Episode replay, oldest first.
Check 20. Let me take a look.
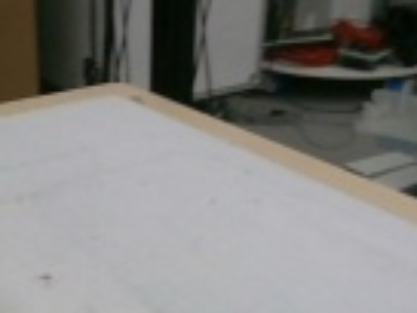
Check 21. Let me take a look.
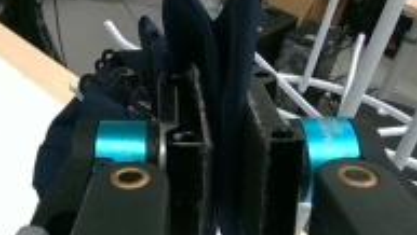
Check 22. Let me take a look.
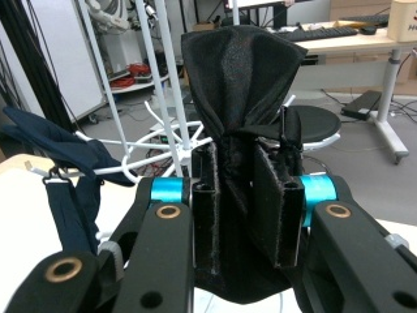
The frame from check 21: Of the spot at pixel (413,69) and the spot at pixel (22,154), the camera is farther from the spot at pixel (413,69).
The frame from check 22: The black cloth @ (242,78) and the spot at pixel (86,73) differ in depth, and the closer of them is the black cloth @ (242,78).
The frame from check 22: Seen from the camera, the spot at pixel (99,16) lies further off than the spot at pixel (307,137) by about 144.8 cm.
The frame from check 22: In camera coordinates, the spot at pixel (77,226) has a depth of 18.2 cm.
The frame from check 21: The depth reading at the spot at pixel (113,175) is 6.8 cm.
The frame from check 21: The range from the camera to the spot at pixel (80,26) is 216.4 cm.
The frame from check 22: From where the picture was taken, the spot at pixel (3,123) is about 210.3 cm away.
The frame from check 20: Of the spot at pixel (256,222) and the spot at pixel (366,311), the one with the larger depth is the spot at pixel (256,222).
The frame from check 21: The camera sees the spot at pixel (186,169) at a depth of 8.2 cm.
